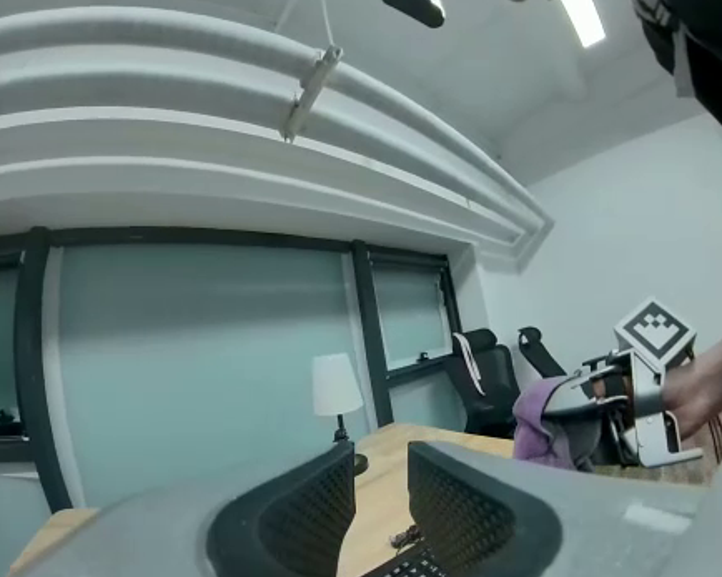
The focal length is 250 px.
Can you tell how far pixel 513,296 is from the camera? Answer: approx. 2.3 m
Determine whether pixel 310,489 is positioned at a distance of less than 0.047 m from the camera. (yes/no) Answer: no
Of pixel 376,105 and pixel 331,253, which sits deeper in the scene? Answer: pixel 331,253
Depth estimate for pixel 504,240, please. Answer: approx. 2.5 m
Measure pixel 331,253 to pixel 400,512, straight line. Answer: approx. 1.4 m
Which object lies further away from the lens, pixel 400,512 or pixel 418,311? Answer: pixel 418,311
